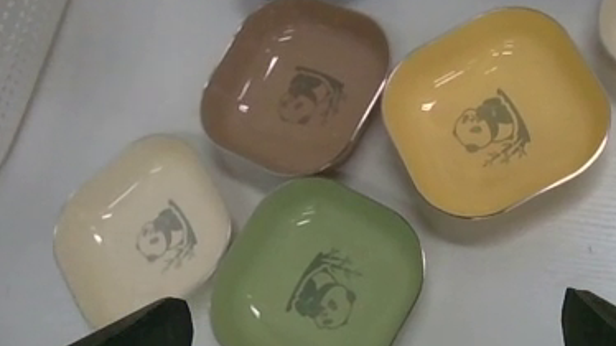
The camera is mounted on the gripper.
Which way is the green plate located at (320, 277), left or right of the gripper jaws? left
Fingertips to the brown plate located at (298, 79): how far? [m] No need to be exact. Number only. 0.42
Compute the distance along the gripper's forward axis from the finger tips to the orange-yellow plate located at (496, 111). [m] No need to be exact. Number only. 0.29
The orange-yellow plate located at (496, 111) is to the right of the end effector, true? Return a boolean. true
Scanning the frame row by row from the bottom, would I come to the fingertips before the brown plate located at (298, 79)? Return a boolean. true
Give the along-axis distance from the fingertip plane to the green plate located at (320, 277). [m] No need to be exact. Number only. 0.20
